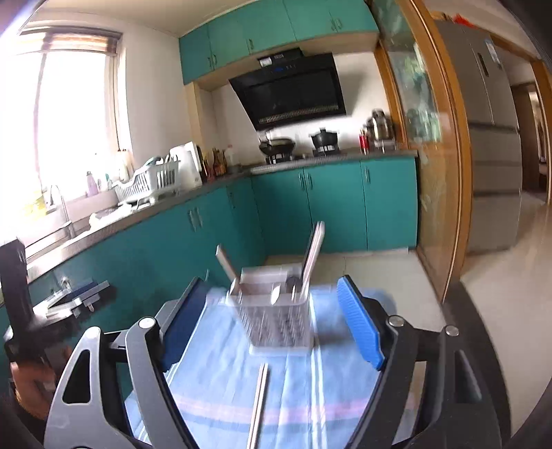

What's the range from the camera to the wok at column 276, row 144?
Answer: The estimated depth of the wok at column 276, row 144 from the camera is 161 cm.
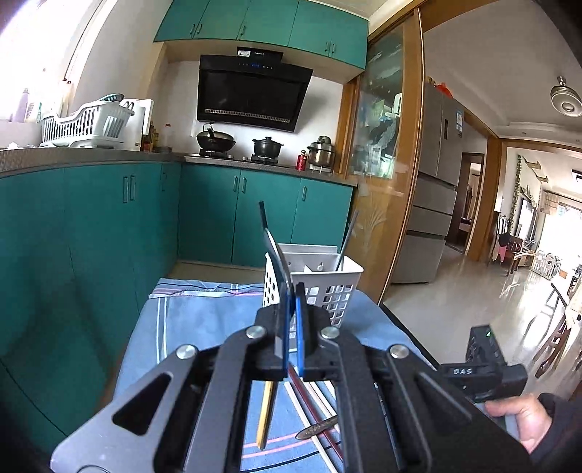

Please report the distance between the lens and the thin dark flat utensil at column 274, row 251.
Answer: The camera sees the thin dark flat utensil at column 274, row 251 at a depth of 13 cm.
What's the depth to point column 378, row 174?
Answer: Seen from the camera, point column 378, row 174 lies at a depth of 138 cm.
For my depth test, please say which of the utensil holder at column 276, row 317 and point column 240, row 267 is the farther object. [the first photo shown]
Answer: Between the utensil holder at column 276, row 317 and point column 240, row 267, the object deeper in the scene is point column 240, row 267.
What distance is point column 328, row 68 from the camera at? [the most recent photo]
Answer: Along the camera's viewing axis, point column 328, row 68 is 157 cm out.
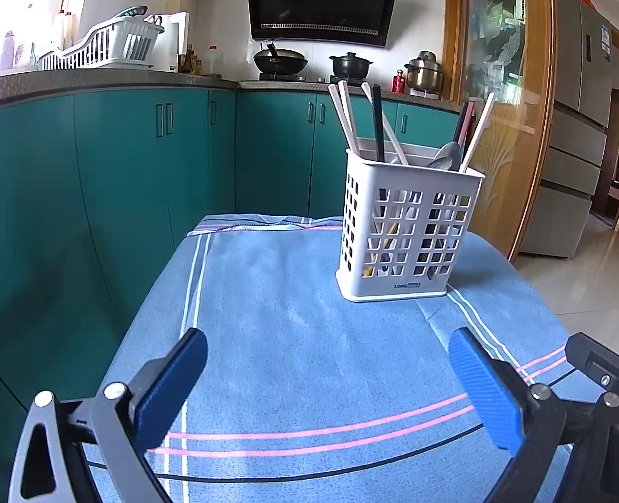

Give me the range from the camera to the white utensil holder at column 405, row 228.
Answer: The range from the camera to the white utensil holder at column 405, row 228 is 29 cm.
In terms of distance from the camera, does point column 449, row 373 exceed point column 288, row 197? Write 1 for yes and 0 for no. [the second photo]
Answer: 0
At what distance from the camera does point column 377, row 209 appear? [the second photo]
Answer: The estimated depth of point column 377, row 209 from the camera is 136 cm.
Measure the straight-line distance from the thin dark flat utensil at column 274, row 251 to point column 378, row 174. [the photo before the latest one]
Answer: The distance of the thin dark flat utensil at column 274, row 251 from point column 378, row 174 is about 144 cm.
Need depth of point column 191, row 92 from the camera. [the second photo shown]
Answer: The depth of point column 191, row 92 is 160 cm.
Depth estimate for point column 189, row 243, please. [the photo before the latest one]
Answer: Along the camera's viewing axis, point column 189, row 243 is 150 cm out.
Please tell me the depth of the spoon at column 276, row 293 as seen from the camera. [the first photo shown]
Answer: The camera is separated from the spoon at column 276, row 293 by 36 cm.
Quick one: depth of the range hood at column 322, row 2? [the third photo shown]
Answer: The range hood at column 322, row 2 appears at a camera distance of 131 cm.
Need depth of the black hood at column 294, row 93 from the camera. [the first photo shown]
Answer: Relative to the camera, the black hood at column 294, row 93 sits at a depth of 157 cm.
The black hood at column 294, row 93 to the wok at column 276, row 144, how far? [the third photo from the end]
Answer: The direct distance between the black hood at column 294, row 93 and the wok at column 276, row 144 works out to 51 cm.
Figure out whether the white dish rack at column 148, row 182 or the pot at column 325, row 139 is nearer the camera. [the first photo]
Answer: Comparing the pot at column 325, row 139 and the white dish rack at column 148, row 182, the smaller distance from the camera belongs to the white dish rack.
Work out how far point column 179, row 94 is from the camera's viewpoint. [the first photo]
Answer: The photo places point column 179, row 94 at a depth of 153 cm.
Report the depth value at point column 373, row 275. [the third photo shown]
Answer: Relative to the camera, point column 373, row 275 sits at a depth of 31 cm.
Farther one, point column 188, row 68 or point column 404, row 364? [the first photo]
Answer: Between point column 188, row 68 and point column 404, row 364, the one lying at greater depth is point column 188, row 68.
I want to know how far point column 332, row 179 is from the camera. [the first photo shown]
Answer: Point column 332, row 179 appears at a camera distance of 144 cm.
